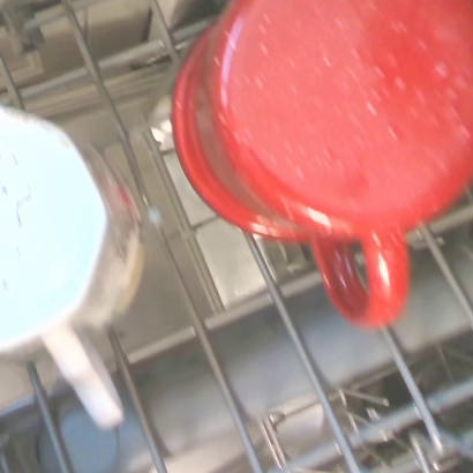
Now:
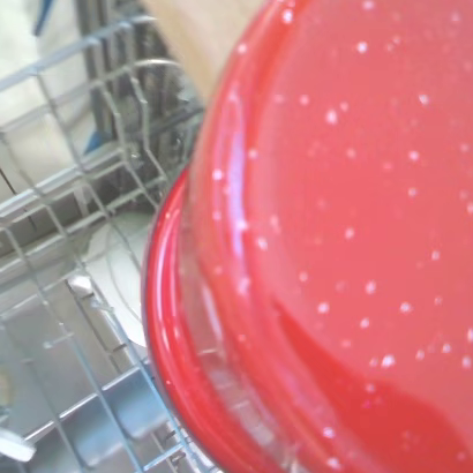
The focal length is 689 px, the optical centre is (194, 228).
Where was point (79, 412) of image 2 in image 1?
[236, 323]
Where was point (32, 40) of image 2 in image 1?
out of view
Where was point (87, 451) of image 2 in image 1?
[247, 390]
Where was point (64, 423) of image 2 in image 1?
[209, 337]
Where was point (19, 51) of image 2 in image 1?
out of view
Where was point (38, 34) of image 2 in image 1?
out of view
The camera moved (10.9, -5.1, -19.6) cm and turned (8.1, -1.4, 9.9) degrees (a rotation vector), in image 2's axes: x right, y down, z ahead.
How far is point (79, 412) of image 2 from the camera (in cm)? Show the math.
Match in image 1: (236, 323)
Lens distortion: small
Without the rotation = (236, 323) rotated by (-8.1, 1.4, -9.9) degrees = (279, 414)
Disparity in x = 279 - 79 = 200 px
Pixels from centre = 279 - 194 = 85 px
Depth = (focal length · move right - pixels from centre · move ahead) / disparity = (689 · 10.9 - 85 · (-19.6)) / 200 = (7510.1 - (-1666)) / 200 = 9176.1 / 200 = 45.9 cm
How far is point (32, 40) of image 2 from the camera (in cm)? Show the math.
Match in image 1: out of view, so can't triangulate
Depth by eye ≈ 41.5 cm
